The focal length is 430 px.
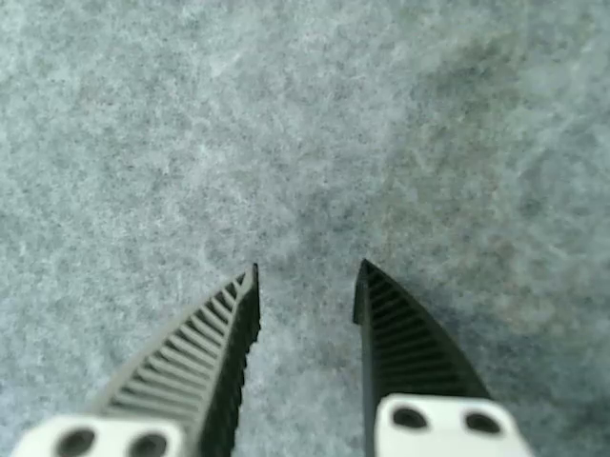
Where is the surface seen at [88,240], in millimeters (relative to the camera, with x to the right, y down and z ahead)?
(-73, 3, 147)

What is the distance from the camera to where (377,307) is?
11.1 cm

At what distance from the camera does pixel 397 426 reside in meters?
0.076

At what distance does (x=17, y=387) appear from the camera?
155mm

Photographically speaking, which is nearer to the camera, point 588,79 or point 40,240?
point 588,79

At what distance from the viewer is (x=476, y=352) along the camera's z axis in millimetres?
131

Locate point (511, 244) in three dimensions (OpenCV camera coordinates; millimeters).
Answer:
(61, 4, 128)

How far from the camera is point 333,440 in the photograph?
0.450 feet

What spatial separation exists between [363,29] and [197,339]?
0.327 feet

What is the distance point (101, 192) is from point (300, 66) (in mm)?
78

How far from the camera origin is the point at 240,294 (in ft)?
0.362

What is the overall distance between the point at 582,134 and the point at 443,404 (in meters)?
0.092

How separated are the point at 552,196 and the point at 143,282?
130 mm

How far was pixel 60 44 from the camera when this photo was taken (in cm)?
14.3

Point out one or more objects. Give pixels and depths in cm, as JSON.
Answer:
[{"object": "grey carpet", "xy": [305, 114], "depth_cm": 13.3}]

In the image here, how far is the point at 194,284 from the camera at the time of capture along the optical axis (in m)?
0.142

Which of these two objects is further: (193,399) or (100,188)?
(100,188)
